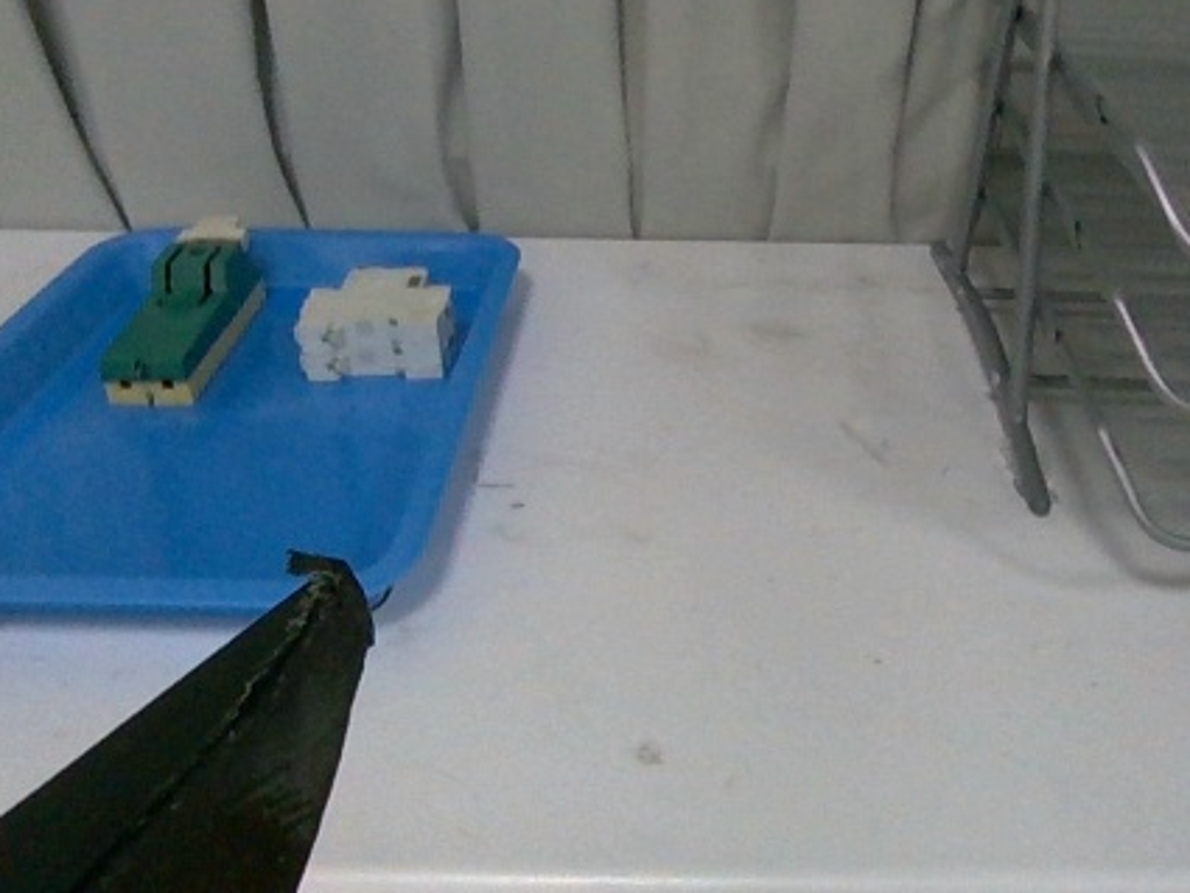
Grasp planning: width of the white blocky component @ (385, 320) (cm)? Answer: 8.4
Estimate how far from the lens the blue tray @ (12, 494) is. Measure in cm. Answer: 52.7
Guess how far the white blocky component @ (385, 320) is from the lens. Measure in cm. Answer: 60.3
